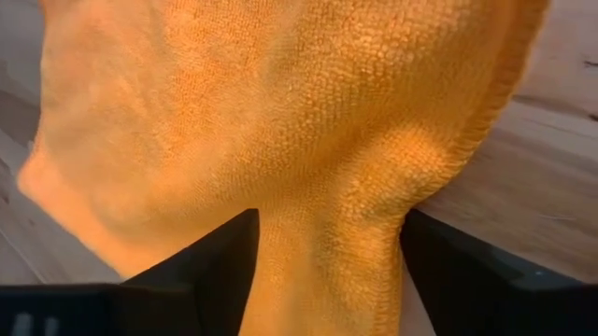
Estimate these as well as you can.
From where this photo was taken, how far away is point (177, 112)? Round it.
6 inches

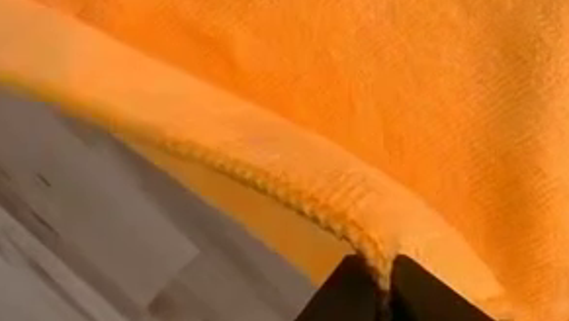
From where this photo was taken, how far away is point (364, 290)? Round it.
3 inches

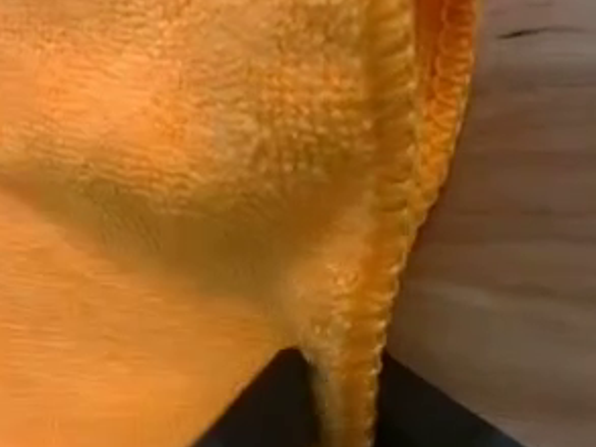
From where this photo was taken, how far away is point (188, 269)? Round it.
5 inches

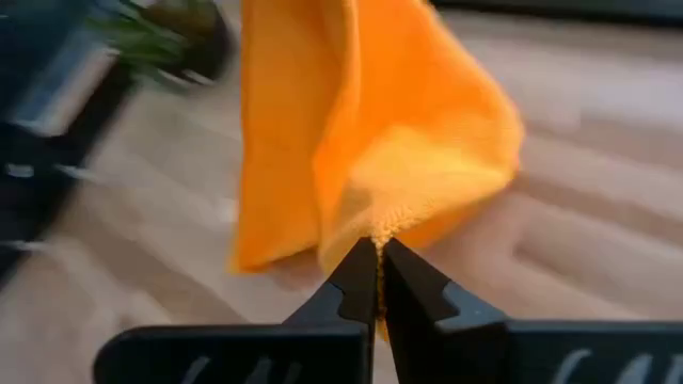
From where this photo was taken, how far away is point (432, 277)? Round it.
3 inches

